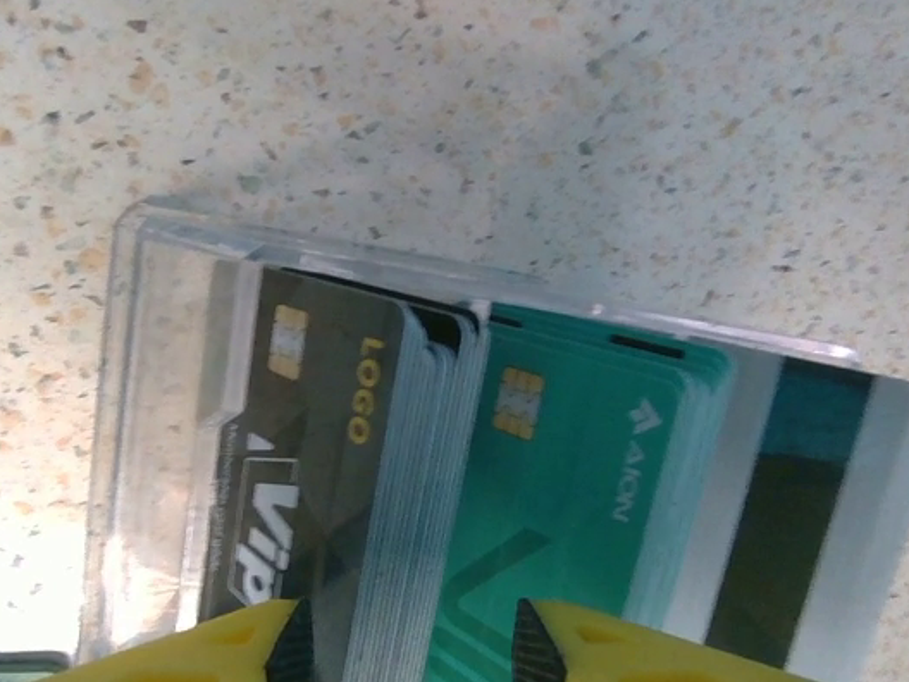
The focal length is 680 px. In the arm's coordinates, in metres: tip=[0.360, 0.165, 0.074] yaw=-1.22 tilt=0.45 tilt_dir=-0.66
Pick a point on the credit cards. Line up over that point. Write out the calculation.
Credit cards: pixel (419, 462)
Spot straight below the gripper: (402, 617)
Error right in the image ≈ 0.002 m
Error up in the image ≈ 0.024 m
Image right, in the arm's axes = (cos(yaw), sin(yaw)) = (cos(-1.22), sin(-1.22)) = (0.344, -0.939)
Image up, in the arm's axes = (-sin(yaw), cos(yaw)) = (0.939, 0.344)
Move = error right · image right + error up · image up = 0.002 · (0.344, -0.939) + 0.024 · (0.939, 0.344) = (0.023, 0.006) m
New position = tip + move = (0.360, 0.165) + (0.023, 0.006) = (0.383, 0.171) m
Length of the move = √(0.023² + 0.006²) = 0.024 m
Lined up to begin with (within 0.02 m)? 0.024 ≥ 0.02, so no
